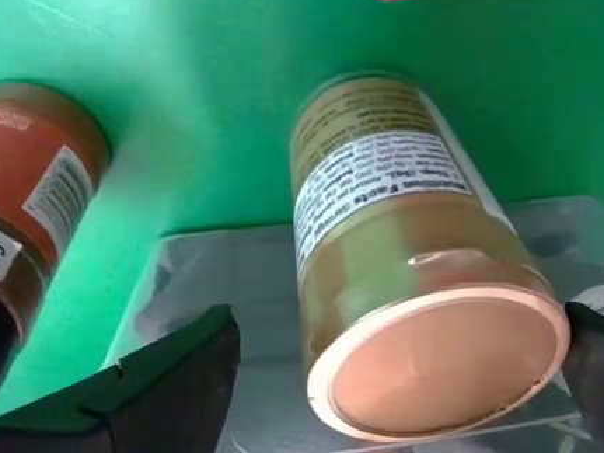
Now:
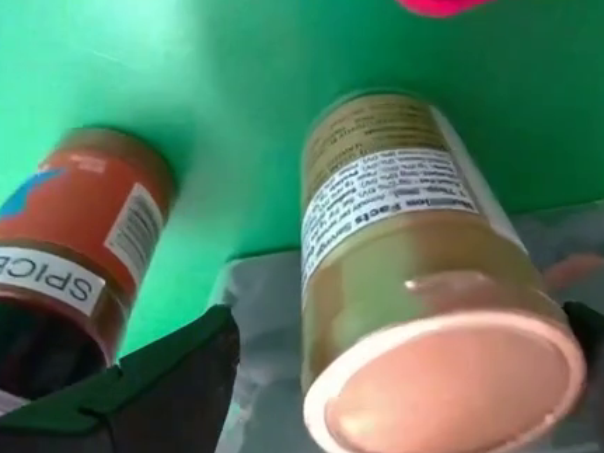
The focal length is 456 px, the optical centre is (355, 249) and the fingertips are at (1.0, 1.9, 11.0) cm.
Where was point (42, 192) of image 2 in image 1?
out of view
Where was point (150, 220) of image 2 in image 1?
[78, 186]
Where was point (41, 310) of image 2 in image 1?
out of view
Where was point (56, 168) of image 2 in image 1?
out of view
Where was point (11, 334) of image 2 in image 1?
out of view
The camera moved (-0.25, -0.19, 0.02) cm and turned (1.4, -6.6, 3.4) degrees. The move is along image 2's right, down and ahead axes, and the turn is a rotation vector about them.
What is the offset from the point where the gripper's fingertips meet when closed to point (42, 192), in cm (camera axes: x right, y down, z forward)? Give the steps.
Same point in image 1: out of view, so can't triangulate
Depth by eye ≈ 12.8 cm
Right of the camera = (x - centre x) × depth / focal length = (42 - 355) × 12.8 / 456 = -8.8 cm
Down from the camera = (y - centre y) × depth / focal length = (192 - 249) × 12.8 / 456 = -1.6 cm
From the fingertips = (right, down, depth) - fingertips = (-8.8, -1.6, 12.8) - (1.0, 1.9, 11.0) = (-9.8, -3.5, 1.8) cm
Between the fingers? no
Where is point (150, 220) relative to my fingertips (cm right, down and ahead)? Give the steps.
Same point in image 1: (78, 186)
Lens distortion: small
With the camera's turn undone = (78, 186) rotated by (-1.4, 6.6, -3.4) degrees = (143, 215)
Disparity in x = 143 - 150 = -7 px, too small to triangulate
Depth by eye ≈ 15.0 cm
Right of the camera = (x - centre x) × depth / focal length = (150 - 355) × 15.0 / 456 = -6.7 cm
Down from the camera = (y - centre y) × depth / focal length = (220 - 249) × 15.0 / 456 = -1.0 cm
From the fingertips = (right, down, depth) - fingertips = (-6.7, -1.0, 15.0) - (1.0, 1.9, 11.0) = (-7.7, -2.9, 4.0) cm
Between the fingers? no
